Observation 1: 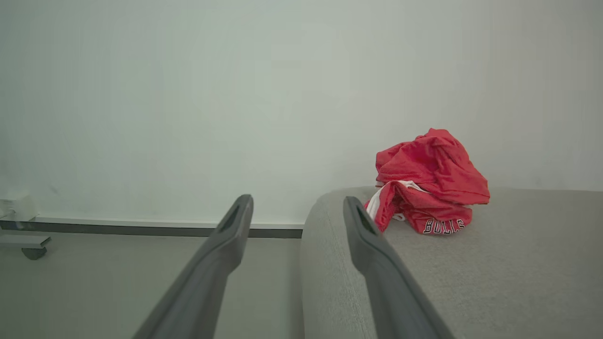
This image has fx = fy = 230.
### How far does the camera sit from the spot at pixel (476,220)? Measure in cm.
about 39.3 cm

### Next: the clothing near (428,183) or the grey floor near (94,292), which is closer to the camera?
the clothing

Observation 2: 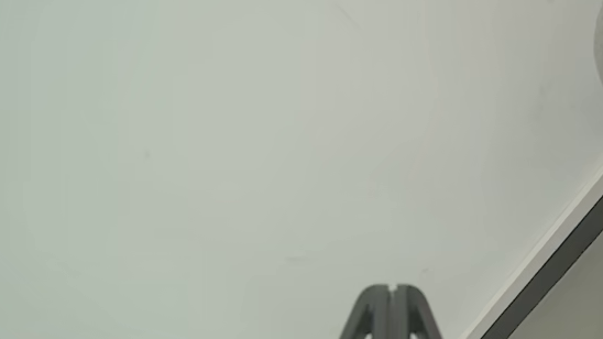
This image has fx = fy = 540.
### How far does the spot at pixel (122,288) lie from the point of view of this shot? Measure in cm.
about 82.8 cm

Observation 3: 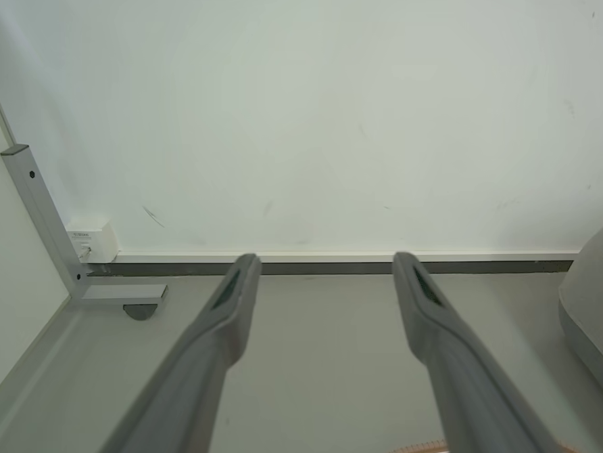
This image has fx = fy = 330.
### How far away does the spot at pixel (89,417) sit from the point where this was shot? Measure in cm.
about 55.3 cm

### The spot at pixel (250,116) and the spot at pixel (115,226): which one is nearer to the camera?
the spot at pixel (250,116)

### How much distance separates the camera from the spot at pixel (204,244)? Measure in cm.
about 82.8 cm

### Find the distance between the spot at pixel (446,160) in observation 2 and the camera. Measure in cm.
about 72.8 cm

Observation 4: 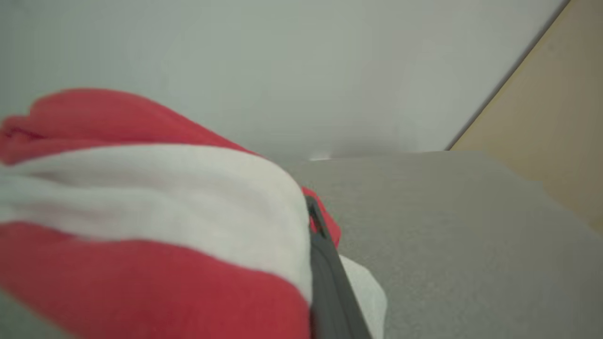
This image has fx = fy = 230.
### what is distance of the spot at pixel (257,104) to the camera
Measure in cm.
about 45.4 cm

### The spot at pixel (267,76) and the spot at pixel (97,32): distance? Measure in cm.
about 24.6 cm

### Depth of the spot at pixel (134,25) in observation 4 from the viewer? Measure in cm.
about 29.6 cm

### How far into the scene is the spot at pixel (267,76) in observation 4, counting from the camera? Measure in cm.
about 42.4 cm

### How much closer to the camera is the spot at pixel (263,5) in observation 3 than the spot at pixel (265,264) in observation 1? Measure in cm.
21.0 cm

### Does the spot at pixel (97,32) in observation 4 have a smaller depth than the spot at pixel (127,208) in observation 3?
yes

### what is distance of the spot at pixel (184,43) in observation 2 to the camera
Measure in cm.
about 69.7 cm

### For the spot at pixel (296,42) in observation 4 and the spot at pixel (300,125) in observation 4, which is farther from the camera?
the spot at pixel (300,125) in observation 4

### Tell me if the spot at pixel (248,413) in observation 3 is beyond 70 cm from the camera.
no

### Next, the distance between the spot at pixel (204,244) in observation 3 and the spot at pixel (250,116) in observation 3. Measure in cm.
about 33.8 cm

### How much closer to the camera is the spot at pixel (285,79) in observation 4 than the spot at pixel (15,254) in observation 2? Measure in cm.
37.3 cm

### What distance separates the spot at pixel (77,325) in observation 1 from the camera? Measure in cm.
about 54.4 cm

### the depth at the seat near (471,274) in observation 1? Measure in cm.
about 29.3 cm

